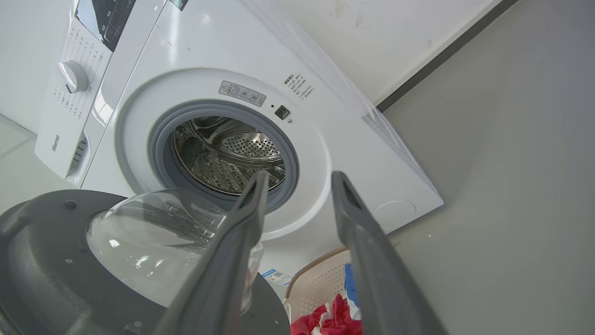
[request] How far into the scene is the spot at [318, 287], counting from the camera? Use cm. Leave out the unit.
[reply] 65.6
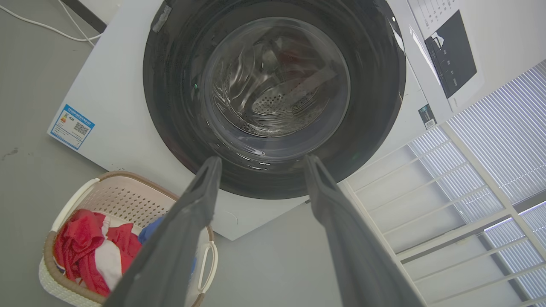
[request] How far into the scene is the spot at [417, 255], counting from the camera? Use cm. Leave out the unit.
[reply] 160.1
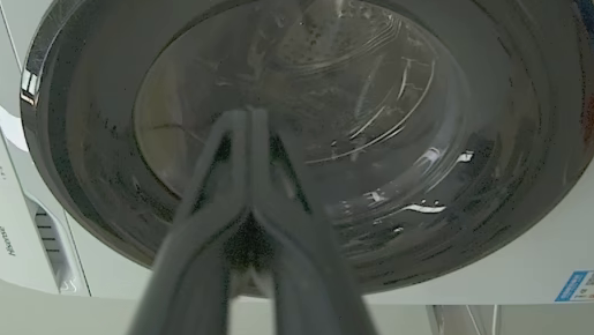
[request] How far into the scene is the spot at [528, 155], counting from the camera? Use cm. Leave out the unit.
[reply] 50.9
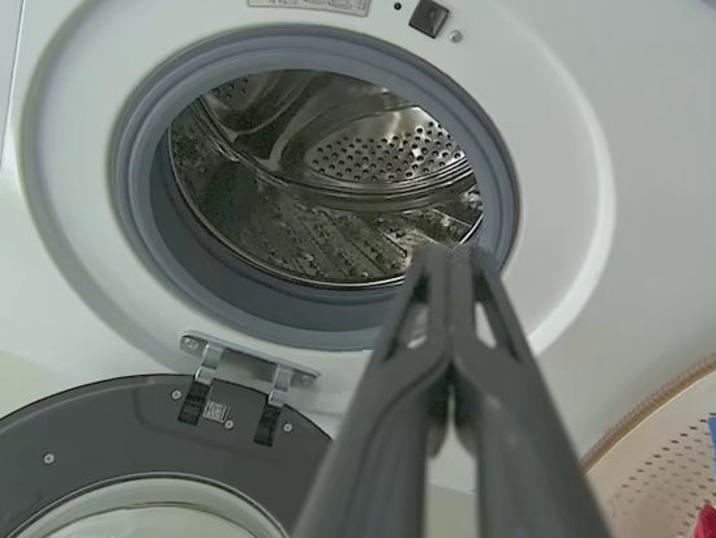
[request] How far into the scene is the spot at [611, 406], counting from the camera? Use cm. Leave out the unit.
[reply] 66.1
